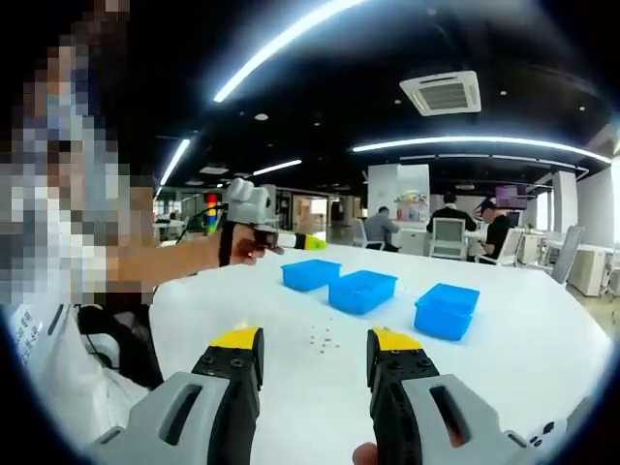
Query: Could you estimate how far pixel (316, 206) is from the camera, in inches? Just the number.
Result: 192.7
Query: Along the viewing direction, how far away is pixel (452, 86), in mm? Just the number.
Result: 1388
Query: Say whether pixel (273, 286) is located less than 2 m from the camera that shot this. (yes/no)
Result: Yes
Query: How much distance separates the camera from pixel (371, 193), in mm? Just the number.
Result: 4633
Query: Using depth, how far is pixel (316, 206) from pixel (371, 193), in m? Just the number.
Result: 1.357
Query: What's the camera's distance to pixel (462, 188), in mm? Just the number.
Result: 4225
